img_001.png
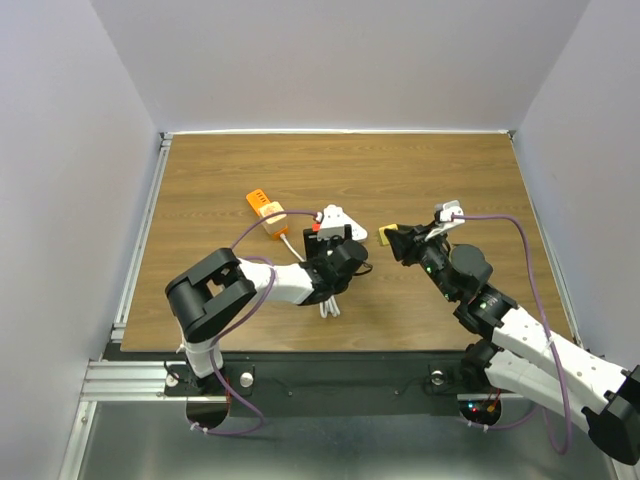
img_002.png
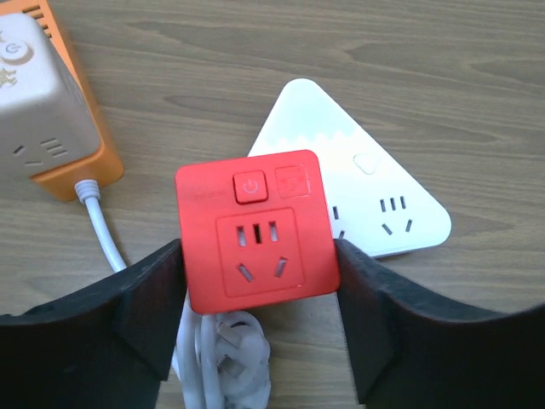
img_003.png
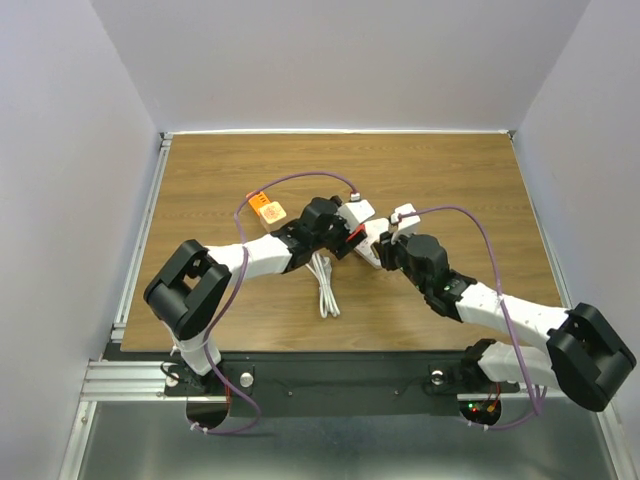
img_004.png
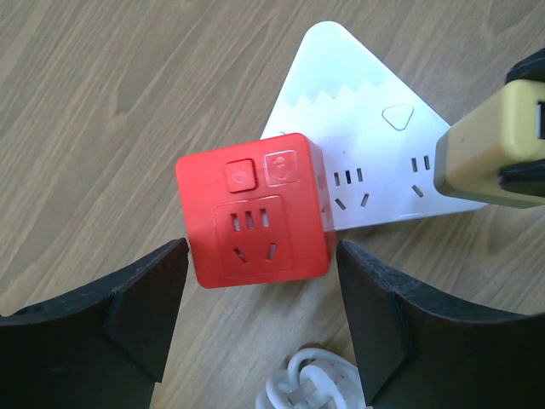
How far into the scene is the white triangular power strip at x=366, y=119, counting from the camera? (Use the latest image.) The white triangular power strip at x=366, y=119 sits about 18.1 centimeters away.
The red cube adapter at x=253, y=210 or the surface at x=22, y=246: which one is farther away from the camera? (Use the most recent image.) The surface at x=22, y=246, by depth.
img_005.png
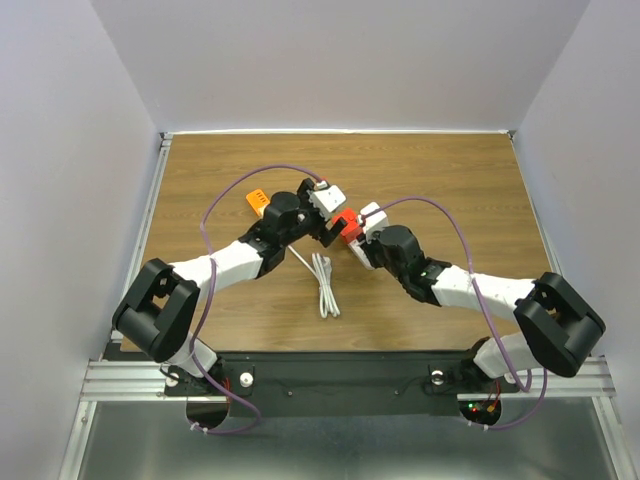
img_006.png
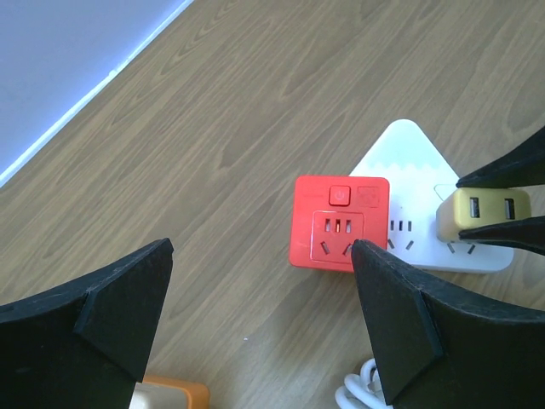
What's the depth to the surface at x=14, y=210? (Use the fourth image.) Around 28.4 centimeters.
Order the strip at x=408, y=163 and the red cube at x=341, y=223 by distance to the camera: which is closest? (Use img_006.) The red cube is closest.
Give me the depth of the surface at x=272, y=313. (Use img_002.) It's about 20.6 centimeters away.
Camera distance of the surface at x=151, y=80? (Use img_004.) It's roughly 26.5 centimeters from the lens.
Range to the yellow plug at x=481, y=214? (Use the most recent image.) 18.5 centimeters, roughly.
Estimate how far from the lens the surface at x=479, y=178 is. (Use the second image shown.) 24.6 centimeters from the camera.
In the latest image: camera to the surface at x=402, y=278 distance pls It's roughly 9.6 centimeters from the lens.
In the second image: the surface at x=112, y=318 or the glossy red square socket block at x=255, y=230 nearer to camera The surface at x=112, y=318, by the look of it.
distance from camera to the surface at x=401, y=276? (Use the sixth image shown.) Close to 9.8 centimeters.
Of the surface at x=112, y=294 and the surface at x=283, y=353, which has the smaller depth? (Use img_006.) The surface at x=112, y=294 is closer to the camera.
